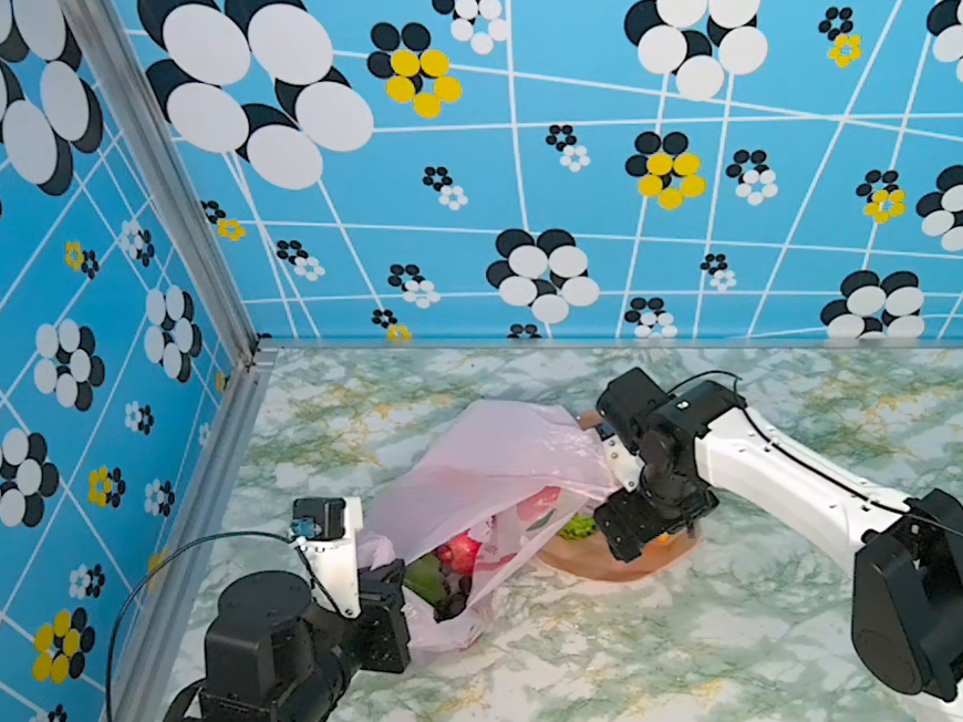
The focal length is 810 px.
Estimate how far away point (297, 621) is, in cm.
51.8
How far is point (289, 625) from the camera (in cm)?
51.3
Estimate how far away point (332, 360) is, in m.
1.212
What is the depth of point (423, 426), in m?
1.133
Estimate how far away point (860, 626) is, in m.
0.597
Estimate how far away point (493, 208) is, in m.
1.097
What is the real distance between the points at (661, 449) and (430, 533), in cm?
24.0
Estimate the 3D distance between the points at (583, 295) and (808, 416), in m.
0.369
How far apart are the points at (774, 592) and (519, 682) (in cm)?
31.8
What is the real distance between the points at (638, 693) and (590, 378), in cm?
47.1
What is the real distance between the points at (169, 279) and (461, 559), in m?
0.543
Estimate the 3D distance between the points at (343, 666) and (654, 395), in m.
0.376
